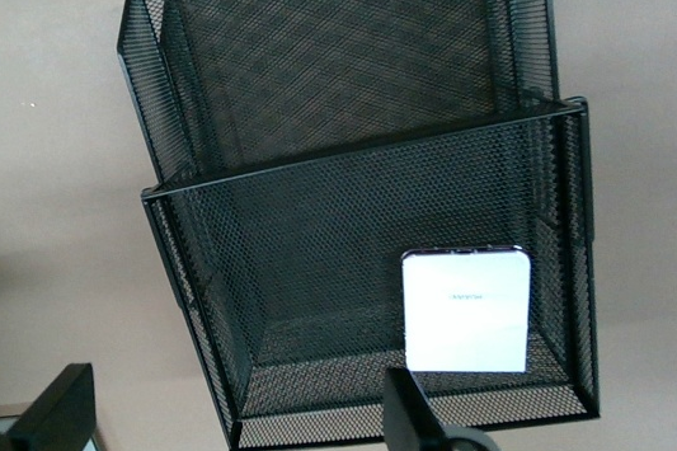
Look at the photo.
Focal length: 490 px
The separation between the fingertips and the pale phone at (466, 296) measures 7 in.
